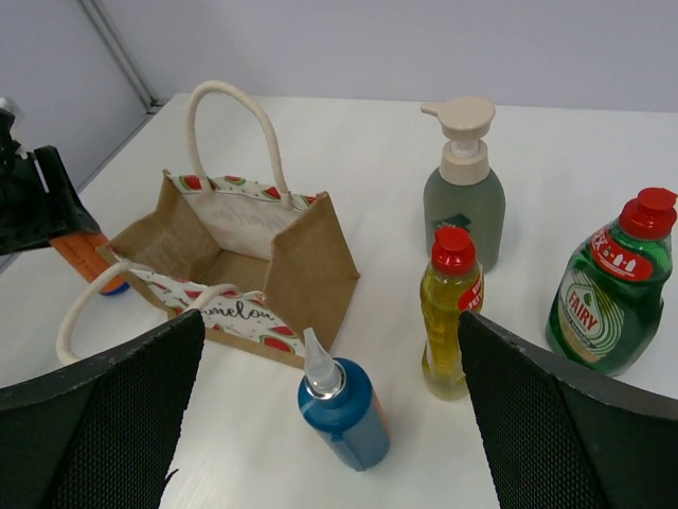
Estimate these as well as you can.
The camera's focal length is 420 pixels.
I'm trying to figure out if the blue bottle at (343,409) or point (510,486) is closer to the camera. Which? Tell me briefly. Point (510,486) sits closer.
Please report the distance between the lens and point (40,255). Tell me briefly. I'd say 68.4 cm.
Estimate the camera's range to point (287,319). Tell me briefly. 38.8 cm, roughly.
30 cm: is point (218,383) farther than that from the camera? Yes.
